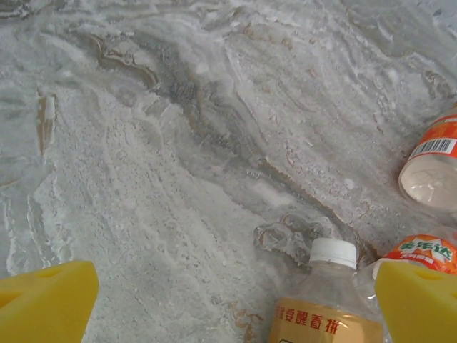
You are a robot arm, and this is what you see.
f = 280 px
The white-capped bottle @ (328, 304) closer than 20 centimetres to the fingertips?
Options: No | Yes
Yes
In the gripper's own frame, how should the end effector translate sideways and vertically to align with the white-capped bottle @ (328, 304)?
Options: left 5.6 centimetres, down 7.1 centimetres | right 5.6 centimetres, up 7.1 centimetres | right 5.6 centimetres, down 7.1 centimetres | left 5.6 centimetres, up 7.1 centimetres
right 5.6 centimetres, down 7.1 centimetres
